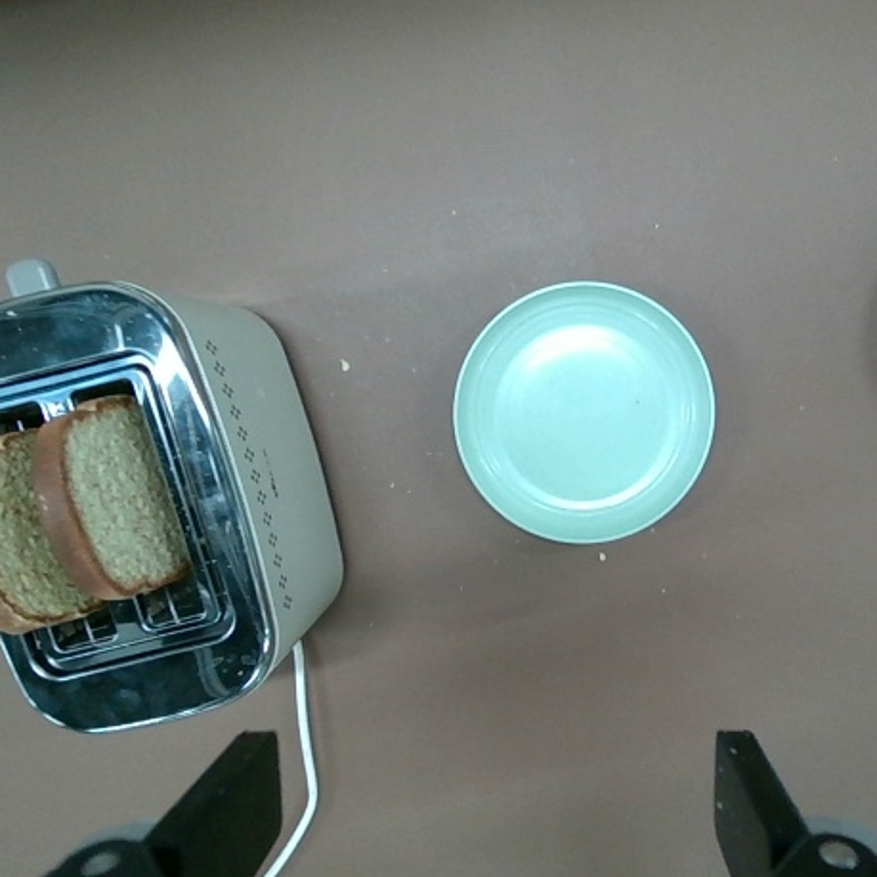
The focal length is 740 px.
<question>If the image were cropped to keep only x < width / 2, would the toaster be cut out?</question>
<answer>No</answer>
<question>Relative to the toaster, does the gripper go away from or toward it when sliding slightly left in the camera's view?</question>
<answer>Toward</answer>
